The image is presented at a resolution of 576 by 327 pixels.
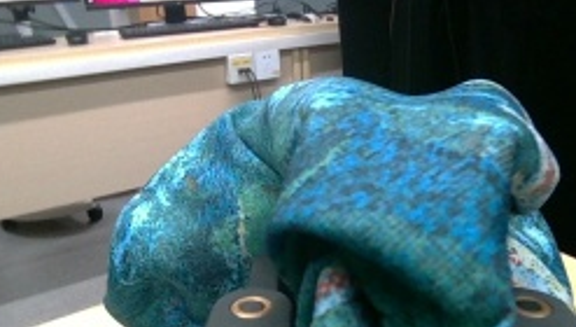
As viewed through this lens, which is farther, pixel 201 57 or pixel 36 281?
pixel 36 281

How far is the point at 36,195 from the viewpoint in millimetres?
1363

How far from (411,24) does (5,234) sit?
5.304 ft

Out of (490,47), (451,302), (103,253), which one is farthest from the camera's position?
(103,253)

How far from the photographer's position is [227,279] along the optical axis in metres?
0.110

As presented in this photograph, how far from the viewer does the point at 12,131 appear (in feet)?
4.235

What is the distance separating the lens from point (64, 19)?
5.942ft

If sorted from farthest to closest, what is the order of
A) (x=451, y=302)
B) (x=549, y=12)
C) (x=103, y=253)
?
(x=103, y=253)
(x=549, y=12)
(x=451, y=302)

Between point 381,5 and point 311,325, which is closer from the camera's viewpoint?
point 311,325

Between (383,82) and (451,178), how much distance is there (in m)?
1.412

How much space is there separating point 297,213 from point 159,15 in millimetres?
1854

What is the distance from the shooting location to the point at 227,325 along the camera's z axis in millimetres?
71

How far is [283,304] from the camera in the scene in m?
0.075

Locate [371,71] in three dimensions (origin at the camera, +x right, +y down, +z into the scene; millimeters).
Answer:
(236, -254, 1416)

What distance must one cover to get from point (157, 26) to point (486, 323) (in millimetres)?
1600

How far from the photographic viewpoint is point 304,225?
7.1 cm

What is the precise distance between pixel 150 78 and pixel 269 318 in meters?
1.411

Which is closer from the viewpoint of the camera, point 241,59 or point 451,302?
point 451,302

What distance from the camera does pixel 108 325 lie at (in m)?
0.449

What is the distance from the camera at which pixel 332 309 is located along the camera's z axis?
0.068m

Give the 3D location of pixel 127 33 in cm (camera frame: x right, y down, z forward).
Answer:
(-46.1, -37.0, 149.7)

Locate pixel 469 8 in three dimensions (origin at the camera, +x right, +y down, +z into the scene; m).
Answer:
(0.489, -0.414, 1.359)
